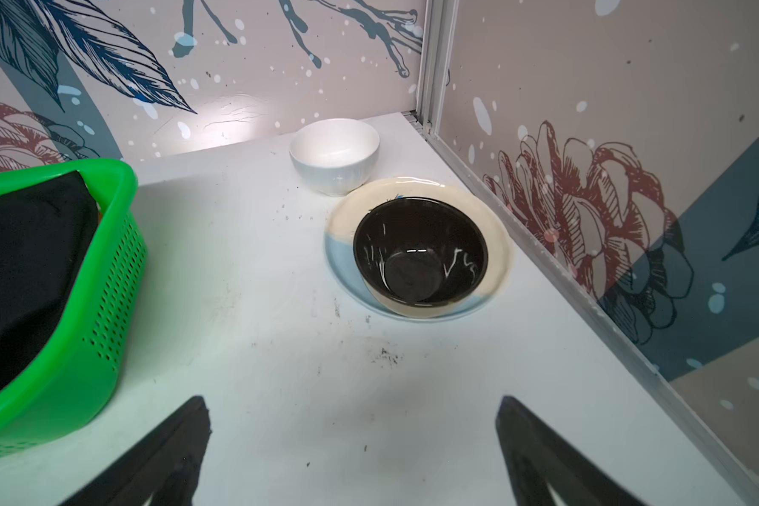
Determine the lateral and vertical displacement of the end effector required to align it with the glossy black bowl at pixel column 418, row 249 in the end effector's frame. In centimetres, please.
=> right by 6.9; down by 4.4
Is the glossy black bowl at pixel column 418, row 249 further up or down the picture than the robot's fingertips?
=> up
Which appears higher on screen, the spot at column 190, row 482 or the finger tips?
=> the finger tips
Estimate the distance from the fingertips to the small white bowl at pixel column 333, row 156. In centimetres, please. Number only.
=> 38.7
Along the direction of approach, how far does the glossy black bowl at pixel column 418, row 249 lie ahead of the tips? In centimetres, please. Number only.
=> 20.2
